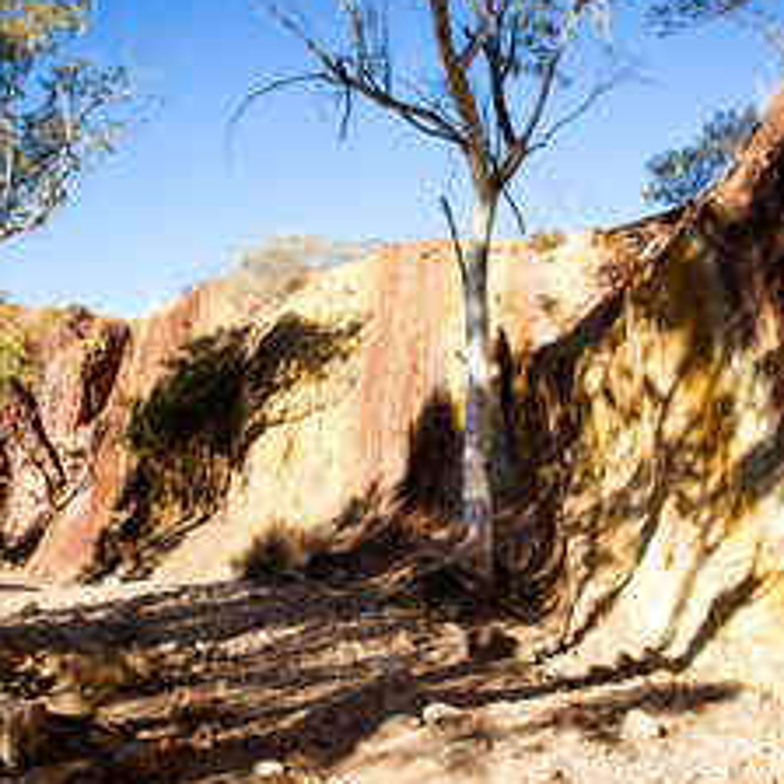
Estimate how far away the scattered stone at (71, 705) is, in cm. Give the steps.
Endpoints: (45, 705), (98, 705)
Actual span ≈ 32.0 cm
Span in the image = 98 - 45 = 53 px
Focal length ≈ 840 px
Depth = focal length × actual span / span in the image = 840 × 32.0 / 53 = 507.2 cm
